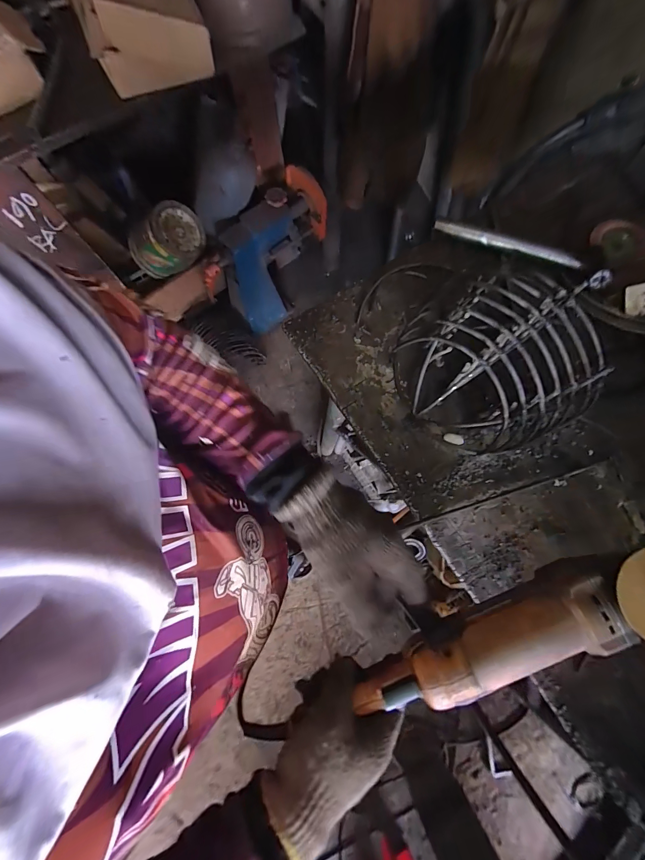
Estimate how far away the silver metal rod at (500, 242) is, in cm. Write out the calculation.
Endpoints: (434, 224), (585, 266)
True size ≈ 21.7 cm
Size in pixels = √((585 - 434)² + (266 - 224)²) = 157 px
Focal length ≈ 350 px
Distance = focal length × true size / size in pixels = 350 × 21.7 / 157 = 48.4 cm
